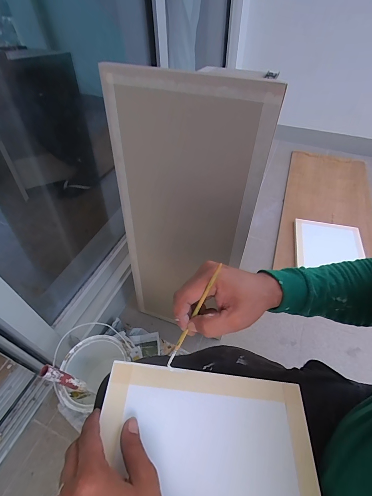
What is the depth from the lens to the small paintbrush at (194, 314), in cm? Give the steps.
Edges: (221, 263), (167, 367)
Physical span across the view ≈ 14.2 cm
Span in the image = √((221 - 167)² + (367 - 263)²) = 117 px
Focal length ≈ 250 px
Depth = focal length × physical span / span in the image = 250 × 14.2 / 117 = 30.3 cm
